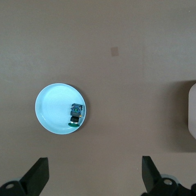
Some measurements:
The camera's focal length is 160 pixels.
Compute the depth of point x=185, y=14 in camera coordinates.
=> The depth is 48.6 cm.
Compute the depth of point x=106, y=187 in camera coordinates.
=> The depth is 60.6 cm.
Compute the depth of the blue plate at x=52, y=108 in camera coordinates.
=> The depth is 58.6 cm.
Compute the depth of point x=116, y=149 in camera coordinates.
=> The depth is 57.9 cm.
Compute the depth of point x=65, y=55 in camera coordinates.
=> The depth is 55.6 cm.
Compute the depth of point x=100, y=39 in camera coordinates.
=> The depth is 53.2 cm.
